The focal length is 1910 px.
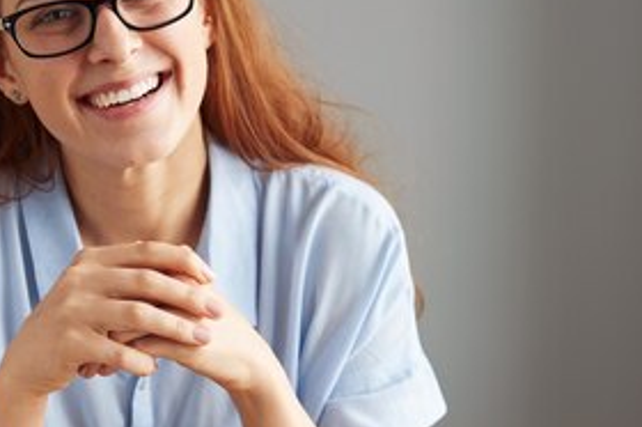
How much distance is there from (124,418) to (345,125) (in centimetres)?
70

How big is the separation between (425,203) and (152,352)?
132 centimetres

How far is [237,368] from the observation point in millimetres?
1725

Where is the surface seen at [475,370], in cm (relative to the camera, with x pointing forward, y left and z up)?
(300, -24, -25)

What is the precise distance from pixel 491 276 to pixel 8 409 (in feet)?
4.48

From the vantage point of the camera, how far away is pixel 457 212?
9.75 feet

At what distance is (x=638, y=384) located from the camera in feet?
9.86

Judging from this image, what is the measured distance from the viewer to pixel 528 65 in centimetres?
295

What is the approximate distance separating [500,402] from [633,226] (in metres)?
0.34

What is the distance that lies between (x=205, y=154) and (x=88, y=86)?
220 millimetres

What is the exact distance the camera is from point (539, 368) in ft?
9.84

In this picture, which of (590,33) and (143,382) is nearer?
(143,382)

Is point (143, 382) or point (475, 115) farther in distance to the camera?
point (475, 115)

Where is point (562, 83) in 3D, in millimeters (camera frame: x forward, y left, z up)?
(2950, -367, 196)

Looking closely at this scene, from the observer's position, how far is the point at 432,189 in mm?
2969

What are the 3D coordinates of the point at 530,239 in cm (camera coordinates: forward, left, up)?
(298, -32, -4)

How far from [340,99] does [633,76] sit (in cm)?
44

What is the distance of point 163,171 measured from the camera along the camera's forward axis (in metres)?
2.00

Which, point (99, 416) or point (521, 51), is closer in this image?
point (99, 416)

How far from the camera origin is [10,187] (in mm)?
2041

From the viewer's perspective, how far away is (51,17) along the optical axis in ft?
6.20
